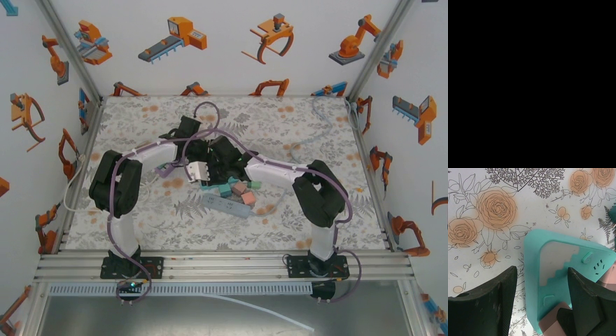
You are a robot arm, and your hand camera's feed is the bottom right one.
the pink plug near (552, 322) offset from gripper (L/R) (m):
right by 0.012
